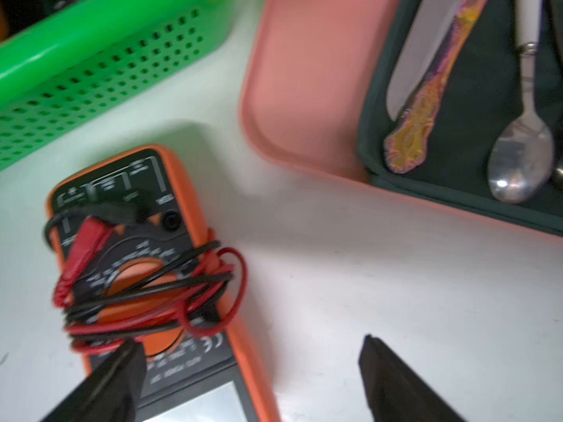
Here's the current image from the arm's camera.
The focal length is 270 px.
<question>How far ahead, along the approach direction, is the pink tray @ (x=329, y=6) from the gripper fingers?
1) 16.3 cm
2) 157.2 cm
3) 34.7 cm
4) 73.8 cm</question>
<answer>1</answer>
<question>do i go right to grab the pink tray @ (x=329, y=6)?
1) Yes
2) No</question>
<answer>1</answer>
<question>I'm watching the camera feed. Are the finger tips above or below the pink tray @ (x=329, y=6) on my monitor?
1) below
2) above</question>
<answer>1</answer>
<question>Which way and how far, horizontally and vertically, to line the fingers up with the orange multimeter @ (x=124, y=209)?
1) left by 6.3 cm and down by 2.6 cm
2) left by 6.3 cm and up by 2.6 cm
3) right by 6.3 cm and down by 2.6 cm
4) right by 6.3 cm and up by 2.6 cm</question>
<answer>2</answer>
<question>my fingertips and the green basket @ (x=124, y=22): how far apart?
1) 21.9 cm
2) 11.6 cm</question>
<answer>2</answer>
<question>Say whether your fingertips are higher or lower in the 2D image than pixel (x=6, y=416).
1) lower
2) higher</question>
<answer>2</answer>
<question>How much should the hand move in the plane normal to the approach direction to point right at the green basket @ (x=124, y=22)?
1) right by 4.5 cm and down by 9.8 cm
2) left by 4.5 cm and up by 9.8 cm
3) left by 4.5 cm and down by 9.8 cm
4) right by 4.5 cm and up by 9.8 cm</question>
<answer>2</answer>
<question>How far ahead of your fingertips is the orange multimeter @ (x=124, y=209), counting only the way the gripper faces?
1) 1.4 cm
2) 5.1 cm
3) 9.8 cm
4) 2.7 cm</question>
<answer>2</answer>
